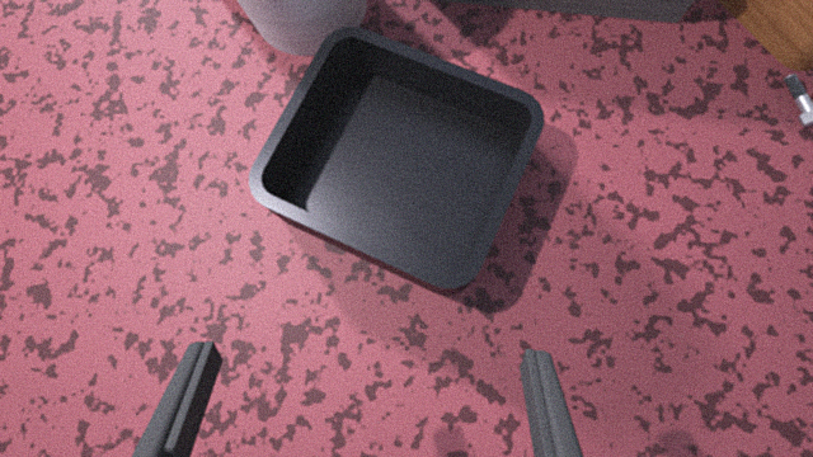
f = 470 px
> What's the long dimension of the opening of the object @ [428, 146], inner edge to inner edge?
10.3 cm
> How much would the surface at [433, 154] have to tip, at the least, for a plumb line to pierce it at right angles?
0 degrees
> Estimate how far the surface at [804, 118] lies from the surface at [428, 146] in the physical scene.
19.2 cm
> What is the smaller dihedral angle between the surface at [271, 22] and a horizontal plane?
86 degrees
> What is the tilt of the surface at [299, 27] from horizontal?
86 degrees
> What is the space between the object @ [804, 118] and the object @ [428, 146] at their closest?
13.7 cm
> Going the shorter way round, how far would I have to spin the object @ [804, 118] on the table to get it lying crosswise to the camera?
73 degrees
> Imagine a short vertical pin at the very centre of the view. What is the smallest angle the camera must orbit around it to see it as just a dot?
13 degrees
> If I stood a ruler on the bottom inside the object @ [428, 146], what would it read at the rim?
3.0 cm
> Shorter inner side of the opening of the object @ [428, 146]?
8.9 cm
